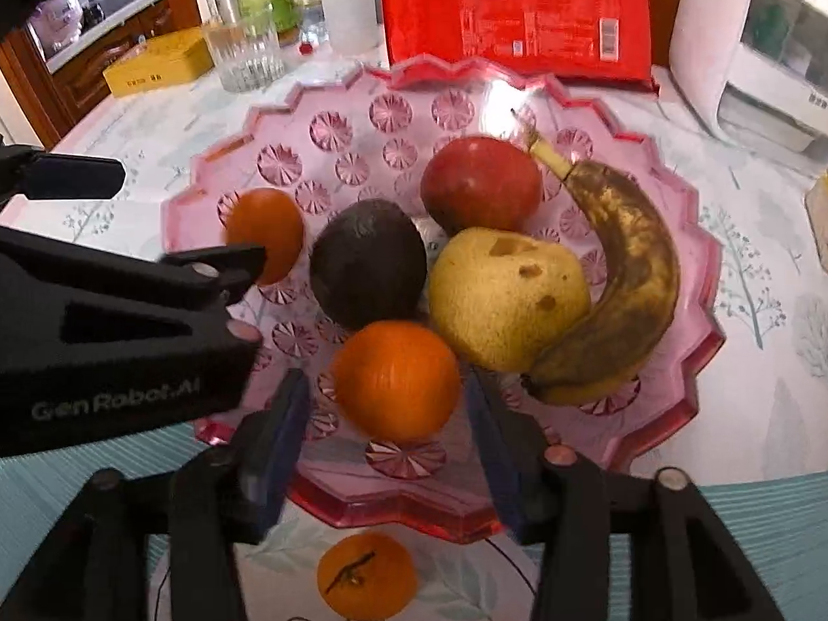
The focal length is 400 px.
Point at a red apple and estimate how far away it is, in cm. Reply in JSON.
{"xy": [482, 184], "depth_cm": 19.0}
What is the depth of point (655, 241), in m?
0.145
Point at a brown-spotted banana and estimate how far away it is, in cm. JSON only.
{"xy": [616, 282], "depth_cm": 14.2}
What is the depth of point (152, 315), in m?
0.067
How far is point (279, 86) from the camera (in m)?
0.393
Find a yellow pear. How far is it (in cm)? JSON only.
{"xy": [508, 298], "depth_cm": 14.4}
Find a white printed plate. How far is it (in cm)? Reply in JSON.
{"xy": [452, 596], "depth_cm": 13.2}
